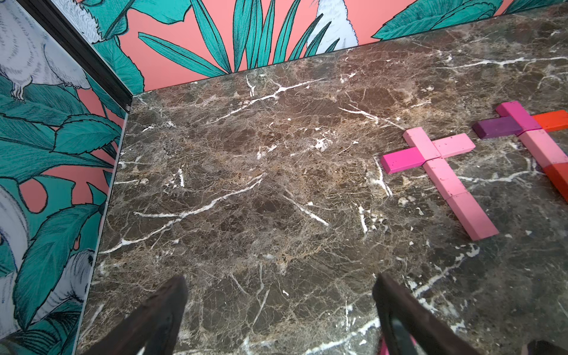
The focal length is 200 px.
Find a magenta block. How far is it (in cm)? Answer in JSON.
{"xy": [405, 159], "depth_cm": 32.8}
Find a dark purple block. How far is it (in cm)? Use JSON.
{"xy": [503, 126], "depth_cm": 34.1}
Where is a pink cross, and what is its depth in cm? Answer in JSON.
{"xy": [429, 153], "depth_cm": 33.0}
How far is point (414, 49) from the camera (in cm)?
47.2
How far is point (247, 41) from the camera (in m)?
0.471
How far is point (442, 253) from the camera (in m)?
0.275
